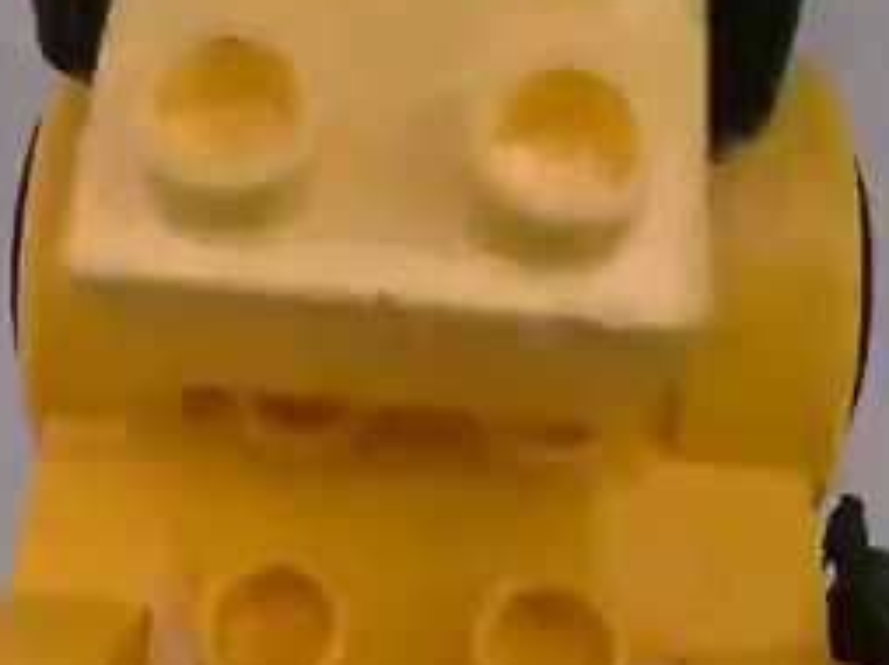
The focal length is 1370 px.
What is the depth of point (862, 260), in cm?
9.0
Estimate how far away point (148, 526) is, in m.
0.086
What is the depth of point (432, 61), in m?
0.074
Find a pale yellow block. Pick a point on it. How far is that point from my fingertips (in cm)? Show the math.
Where the fingertips would meet: at (386, 635), depth ≈ 9.5 cm
Pale yellow block: at (323, 204), depth ≈ 7.1 cm
Ahead = object depth - fingertip depth = 7.1 - 9.5 = -2.4 cm
Right of the fingertips ≈ -0.3 cm
Down from the fingertips ≈ -3.1 cm
Total distance = sqrt(ahead^2 + right^2 + down^2) = sqrt((-2.4)^2 + (-0.3)^2 + (-3.1)^2) = 3.9 cm
